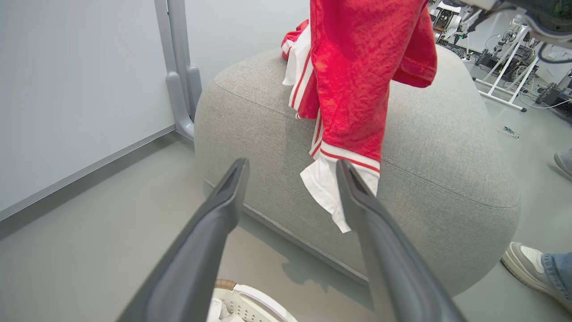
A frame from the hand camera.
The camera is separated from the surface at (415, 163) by 29.9 centimetres.
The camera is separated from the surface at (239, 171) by 10.3 centimetres.
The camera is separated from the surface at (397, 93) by 38.1 centimetres.
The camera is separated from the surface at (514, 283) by 52.3 centimetres.
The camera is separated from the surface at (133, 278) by 43.9 centimetres.
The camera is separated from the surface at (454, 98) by 41.0 centimetres.
